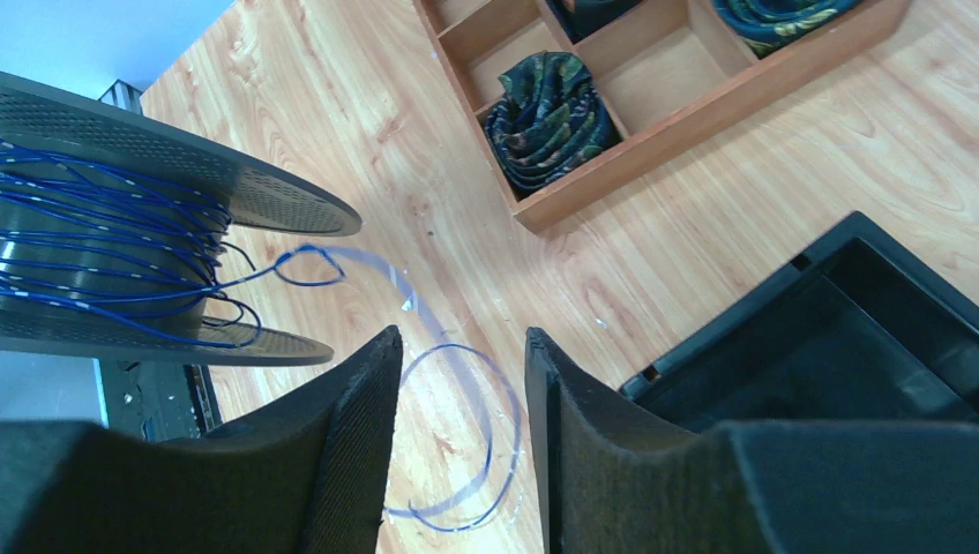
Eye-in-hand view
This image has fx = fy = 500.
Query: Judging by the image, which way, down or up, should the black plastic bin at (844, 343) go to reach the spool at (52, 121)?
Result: Up.
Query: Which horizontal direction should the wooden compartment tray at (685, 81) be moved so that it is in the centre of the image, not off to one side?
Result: Left.
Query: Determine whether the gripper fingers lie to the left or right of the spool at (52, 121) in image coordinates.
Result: Right.
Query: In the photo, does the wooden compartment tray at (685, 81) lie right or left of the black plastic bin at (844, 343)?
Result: Left.
